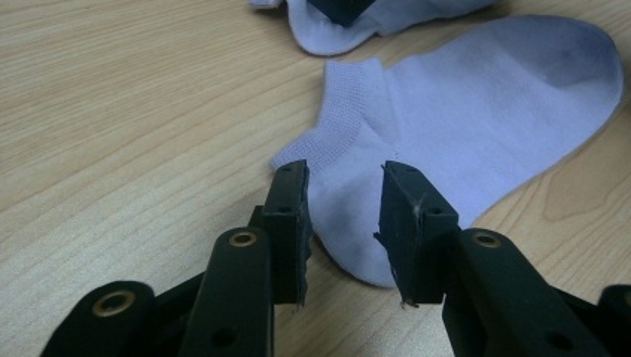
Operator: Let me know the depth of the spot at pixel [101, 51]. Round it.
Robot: about 15 cm
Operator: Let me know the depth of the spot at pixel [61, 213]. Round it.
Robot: about 11 cm
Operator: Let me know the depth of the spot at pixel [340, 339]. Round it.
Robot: about 10 cm
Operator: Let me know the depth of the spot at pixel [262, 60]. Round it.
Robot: about 16 cm
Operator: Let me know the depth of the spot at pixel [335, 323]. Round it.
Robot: about 11 cm
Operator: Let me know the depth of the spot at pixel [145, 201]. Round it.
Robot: about 12 cm
